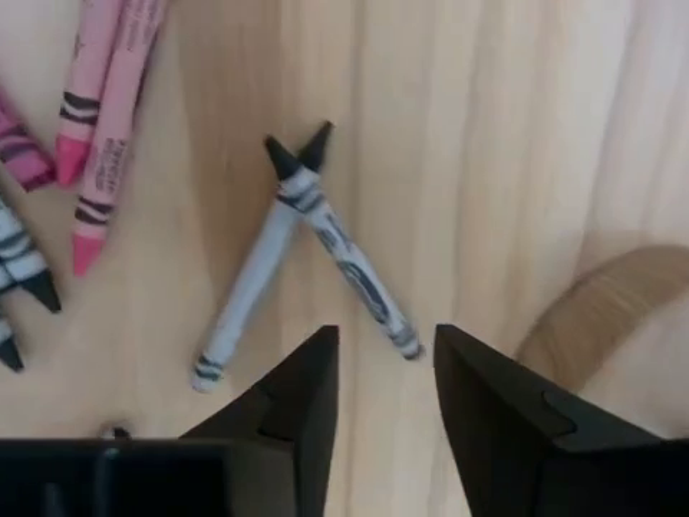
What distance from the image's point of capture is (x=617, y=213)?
177 mm

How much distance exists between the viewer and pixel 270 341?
0.508ft

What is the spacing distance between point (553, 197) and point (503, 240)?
0.02 m

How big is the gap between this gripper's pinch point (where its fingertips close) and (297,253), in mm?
52

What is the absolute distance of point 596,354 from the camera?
0.527 feet

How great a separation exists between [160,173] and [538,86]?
0.401 feet

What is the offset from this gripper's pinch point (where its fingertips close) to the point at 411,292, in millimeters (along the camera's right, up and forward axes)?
(12, 7, 55)

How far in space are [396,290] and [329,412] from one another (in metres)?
0.08

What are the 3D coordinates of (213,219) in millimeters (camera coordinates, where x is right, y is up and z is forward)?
(-39, 12, 138)

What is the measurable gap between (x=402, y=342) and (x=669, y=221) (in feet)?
0.40

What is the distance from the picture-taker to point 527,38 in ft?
0.48

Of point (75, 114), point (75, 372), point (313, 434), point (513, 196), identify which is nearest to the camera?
point (313, 434)

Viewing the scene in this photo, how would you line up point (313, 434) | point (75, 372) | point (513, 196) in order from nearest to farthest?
1. point (313, 434)
2. point (75, 372)
3. point (513, 196)

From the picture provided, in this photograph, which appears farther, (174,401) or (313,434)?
(174,401)

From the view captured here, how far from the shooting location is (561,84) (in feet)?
0.51

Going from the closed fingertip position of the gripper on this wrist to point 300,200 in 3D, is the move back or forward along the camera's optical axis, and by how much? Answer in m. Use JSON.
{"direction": "forward", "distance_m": 0.024}

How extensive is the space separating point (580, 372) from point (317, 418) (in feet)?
0.41

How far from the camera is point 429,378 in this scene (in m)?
0.18

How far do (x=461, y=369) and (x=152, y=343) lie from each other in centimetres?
10.0

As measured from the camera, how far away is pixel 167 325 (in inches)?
5.68

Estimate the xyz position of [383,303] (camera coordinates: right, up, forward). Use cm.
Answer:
(1.3, -1.5, 15.2)

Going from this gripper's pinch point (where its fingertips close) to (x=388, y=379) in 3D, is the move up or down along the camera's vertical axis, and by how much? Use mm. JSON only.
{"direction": "down", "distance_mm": 25}

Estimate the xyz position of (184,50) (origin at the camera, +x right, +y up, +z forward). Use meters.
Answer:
(-0.042, 0.055, 0.123)

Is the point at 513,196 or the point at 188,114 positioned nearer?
the point at 188,114

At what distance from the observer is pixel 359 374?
168mm

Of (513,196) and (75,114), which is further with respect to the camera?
(513,196)

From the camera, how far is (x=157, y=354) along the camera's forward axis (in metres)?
0.15
